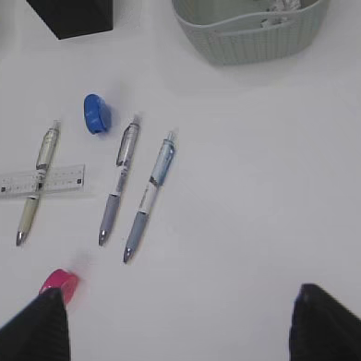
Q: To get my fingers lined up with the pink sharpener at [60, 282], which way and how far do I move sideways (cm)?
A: left 11.2 cm
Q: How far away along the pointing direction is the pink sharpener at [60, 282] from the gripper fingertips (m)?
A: roughly 0.287 m
